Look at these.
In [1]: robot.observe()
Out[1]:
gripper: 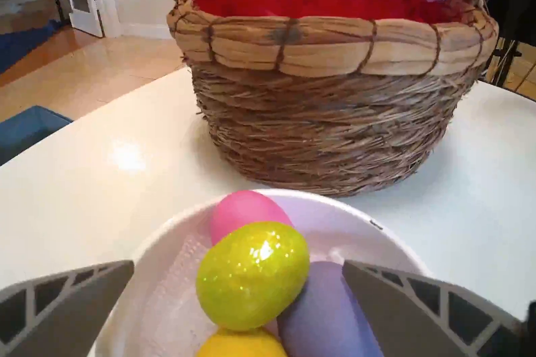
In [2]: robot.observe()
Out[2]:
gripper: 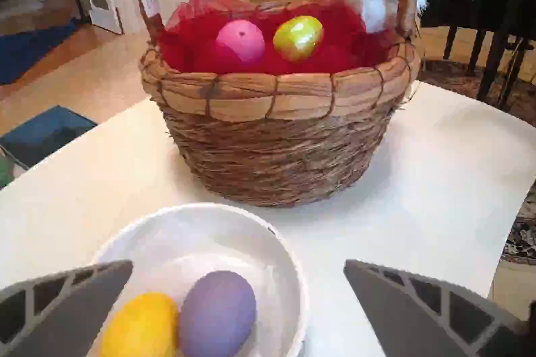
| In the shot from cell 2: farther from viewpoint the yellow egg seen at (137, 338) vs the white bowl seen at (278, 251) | The white bowl. |
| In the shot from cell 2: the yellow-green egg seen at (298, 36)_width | 4.1 centimeters. |
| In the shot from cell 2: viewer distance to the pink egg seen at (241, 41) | 24.5 centimeters. |
